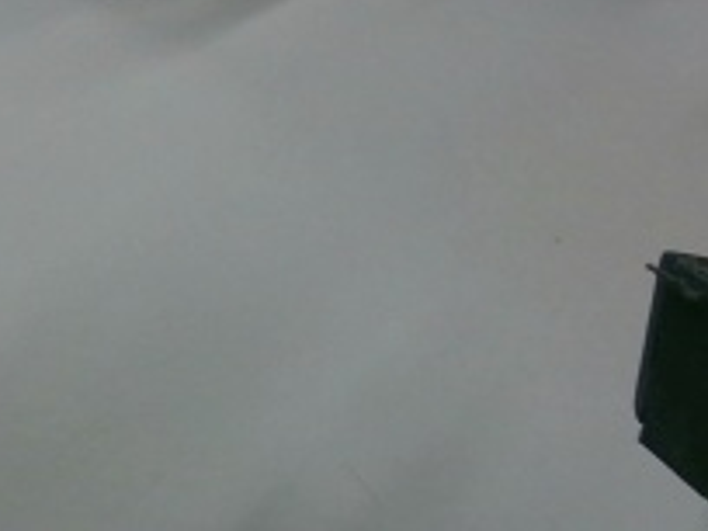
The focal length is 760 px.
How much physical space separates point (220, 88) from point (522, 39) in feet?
0.360

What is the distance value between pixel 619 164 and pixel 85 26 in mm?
187

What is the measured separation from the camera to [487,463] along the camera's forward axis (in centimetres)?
16.5

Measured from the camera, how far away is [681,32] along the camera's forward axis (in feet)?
0.934

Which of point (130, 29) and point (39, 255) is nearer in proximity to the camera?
point (39, 255)

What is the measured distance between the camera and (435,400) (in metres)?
0.174

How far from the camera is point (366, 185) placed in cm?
21.8

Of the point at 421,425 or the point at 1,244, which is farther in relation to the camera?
the point at 1,244

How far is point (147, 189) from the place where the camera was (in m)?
0.209

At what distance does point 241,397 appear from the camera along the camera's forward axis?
16.8 cm

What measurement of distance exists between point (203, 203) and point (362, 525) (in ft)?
0.323

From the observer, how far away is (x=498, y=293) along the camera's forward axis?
196 mm

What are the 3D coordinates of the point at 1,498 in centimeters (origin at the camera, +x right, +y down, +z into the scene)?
(-7.2, 4.8, 14.7)

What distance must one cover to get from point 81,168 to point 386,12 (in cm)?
13.2

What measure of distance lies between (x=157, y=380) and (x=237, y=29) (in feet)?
0.488

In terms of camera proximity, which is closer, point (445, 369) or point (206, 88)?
point (445, 369)

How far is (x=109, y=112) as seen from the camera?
23.1 cm

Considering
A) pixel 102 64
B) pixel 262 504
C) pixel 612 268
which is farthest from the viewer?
pixel 102 64

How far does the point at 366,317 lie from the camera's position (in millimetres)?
187

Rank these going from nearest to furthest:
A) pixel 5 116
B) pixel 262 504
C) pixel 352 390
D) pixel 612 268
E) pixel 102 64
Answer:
pixel 262 504 → pixel 352 390 → pixel 612 268 → pixel 5 116 → pixel 102 64

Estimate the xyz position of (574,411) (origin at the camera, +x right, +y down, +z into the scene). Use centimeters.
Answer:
(4.7, 3.2, 17.5)

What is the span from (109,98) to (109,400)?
0.114 meters

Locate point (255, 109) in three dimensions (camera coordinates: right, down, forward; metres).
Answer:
(-0.032, -0.050, 0.237)
